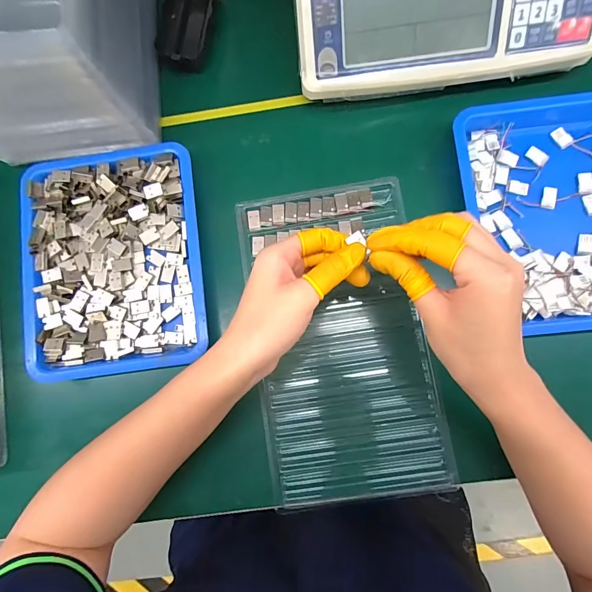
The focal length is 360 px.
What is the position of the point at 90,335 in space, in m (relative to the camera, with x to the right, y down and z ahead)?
(-0.196, 0.038, 0.347)

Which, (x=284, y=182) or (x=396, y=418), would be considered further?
(x=284, y=182)

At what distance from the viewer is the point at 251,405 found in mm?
348

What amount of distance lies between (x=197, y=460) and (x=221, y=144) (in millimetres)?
306

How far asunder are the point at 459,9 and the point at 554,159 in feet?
0.535

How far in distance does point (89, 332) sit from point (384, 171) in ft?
1.090

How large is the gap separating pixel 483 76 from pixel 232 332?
341 millimetres

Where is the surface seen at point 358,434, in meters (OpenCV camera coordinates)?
(0.059, 0.130, 0.343)

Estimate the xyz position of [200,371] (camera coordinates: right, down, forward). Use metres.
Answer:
(-0.063, 0.050, 0.241)

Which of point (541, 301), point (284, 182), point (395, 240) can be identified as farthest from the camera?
point (284, 182)

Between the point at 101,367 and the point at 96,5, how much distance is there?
298mm

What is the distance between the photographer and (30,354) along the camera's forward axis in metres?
0.340

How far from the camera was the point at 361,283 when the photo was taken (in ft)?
0.867

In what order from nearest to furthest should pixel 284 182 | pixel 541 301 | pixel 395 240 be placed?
pixel 395 240 → pixel 541 301 → pixel 284 182

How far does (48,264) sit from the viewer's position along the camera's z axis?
355mm

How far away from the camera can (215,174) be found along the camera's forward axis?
365 mm

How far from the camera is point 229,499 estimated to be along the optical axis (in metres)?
0.332

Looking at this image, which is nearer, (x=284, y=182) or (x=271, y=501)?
(x=271, y=501)

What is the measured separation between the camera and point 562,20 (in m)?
0.322

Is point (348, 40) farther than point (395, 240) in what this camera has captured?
Yes

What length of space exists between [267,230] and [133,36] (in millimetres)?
209

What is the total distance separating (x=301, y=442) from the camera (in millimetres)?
339

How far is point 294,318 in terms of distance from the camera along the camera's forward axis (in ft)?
0.766
